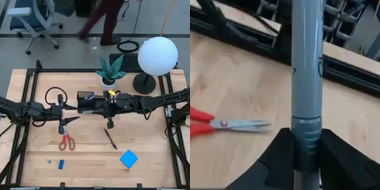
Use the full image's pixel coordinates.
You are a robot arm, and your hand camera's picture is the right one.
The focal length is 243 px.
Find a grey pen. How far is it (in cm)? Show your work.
Pixel: (306, 59)
Edges: (291, 93), (321, 93)
Apparent size = 321 - 291 = 30 px
True size ≈ 1.2 cm
Distance from the camera = focal length × true size / apparent size = 243 × 1.2 / 30 = 9.7 cm
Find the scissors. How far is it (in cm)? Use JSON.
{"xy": [197, 118], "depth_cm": 35.3}
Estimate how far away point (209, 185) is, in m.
0.294
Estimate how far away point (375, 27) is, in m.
3.233
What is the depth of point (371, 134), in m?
0.464
